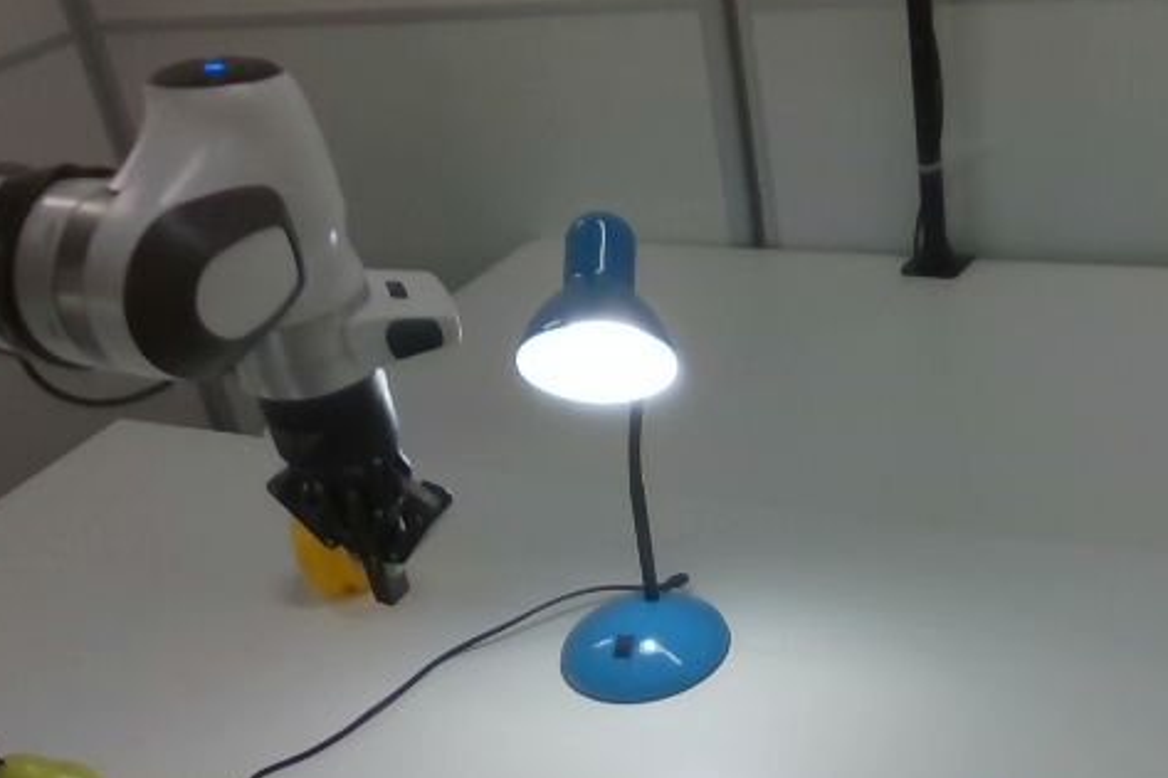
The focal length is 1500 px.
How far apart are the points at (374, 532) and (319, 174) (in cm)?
23.7
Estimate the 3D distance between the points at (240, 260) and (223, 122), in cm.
7.2
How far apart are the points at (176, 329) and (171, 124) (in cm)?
10.7
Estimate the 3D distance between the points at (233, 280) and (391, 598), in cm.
29.7
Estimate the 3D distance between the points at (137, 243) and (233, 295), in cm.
5.1
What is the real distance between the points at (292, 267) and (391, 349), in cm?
9.6
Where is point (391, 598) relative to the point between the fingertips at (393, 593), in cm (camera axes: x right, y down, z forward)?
0.1, 0.3, -1.2
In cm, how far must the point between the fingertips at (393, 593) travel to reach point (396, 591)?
1.7
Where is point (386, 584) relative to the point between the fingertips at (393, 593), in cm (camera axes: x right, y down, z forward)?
0.0, -0.7, -2.0
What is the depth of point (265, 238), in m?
0.762
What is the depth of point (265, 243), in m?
0.762
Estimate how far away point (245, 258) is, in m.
0.752
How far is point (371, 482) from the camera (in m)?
0.924
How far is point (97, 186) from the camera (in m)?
0.754
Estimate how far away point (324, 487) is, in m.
0.935
